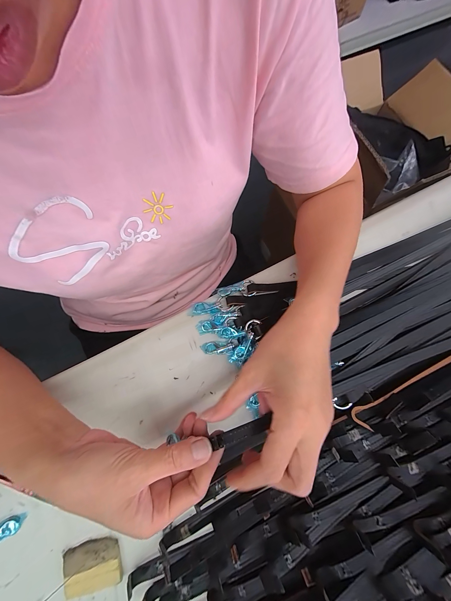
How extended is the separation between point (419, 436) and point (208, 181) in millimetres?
340

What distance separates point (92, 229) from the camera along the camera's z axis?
21.1 cm

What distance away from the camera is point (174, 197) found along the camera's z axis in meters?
0.231

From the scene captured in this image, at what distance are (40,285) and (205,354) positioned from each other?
190 mm

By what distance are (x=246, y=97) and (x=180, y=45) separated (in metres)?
0.062

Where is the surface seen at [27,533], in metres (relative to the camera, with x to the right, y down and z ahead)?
(-0.207, 0.243, 0.240)

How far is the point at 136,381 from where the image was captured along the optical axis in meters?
0.278

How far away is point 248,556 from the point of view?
0.764ft

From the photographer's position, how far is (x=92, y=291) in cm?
26.1

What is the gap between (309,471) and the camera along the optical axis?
16.6 centimetres

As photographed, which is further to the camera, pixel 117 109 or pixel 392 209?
pixel 392 209

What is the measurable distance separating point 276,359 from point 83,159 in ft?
0.709

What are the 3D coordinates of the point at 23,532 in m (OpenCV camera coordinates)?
(-0.211, 0.242, 0.240)

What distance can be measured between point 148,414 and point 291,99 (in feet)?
1.164

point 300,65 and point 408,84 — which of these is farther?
point 408,84

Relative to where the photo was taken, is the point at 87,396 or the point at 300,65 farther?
the point at 87,396

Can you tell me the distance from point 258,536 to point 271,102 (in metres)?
0.419

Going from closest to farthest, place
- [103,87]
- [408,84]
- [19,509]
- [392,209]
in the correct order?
1. [103,87]
2. [19,509]
3. [392,209]
4. [408,84]

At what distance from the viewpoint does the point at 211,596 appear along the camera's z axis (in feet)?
0.730

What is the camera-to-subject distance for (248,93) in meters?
0.191

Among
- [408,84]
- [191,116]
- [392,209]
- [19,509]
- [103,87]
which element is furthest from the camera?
[408,84]

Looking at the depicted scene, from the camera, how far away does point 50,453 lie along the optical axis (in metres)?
0.183

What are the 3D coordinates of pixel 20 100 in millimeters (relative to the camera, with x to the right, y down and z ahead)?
(-116, -114, 131)
